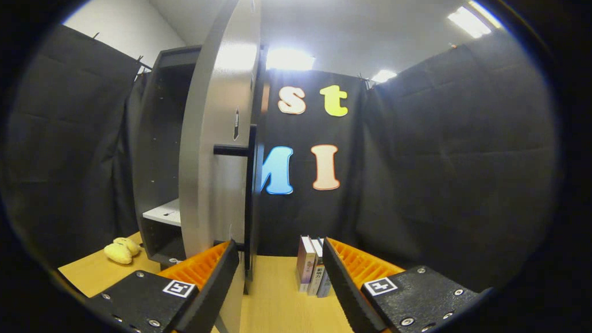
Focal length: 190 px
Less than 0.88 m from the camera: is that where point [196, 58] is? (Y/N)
Y.

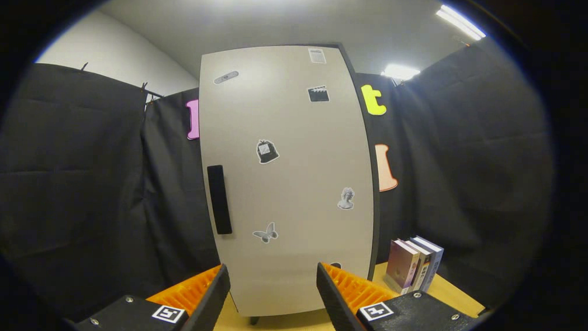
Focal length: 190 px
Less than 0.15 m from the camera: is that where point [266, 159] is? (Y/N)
N.

